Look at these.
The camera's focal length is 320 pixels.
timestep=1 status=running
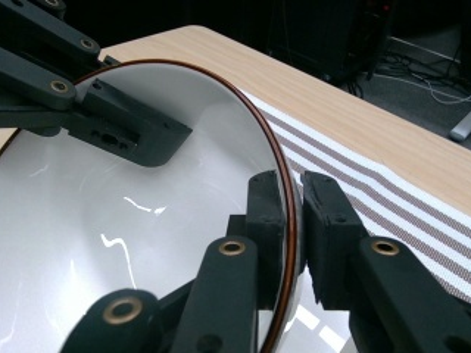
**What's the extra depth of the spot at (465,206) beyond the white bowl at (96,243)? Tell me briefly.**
About 13.9 cm further away.

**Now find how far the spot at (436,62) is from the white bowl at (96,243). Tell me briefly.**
Just about 228.8 cm.

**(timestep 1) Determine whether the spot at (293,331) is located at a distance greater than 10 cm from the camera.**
yes

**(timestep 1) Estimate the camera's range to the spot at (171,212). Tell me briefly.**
Close to 14.0 cm.

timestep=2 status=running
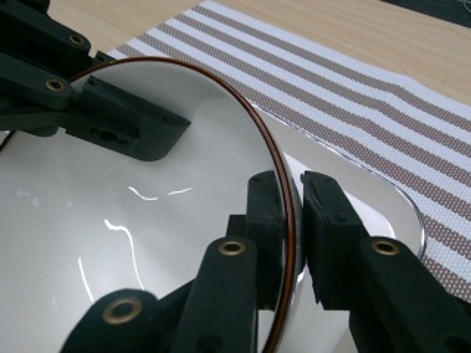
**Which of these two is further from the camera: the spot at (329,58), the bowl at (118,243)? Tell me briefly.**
The spot at (329,58).

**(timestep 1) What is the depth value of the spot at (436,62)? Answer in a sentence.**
It's 187.3 cm away.

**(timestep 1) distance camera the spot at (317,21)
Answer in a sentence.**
It's 148.0 cm away.

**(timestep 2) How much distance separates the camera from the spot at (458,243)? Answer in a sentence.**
The depth is 15.9 cm.

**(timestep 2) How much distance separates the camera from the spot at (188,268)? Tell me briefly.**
14.3 cm, roughly.

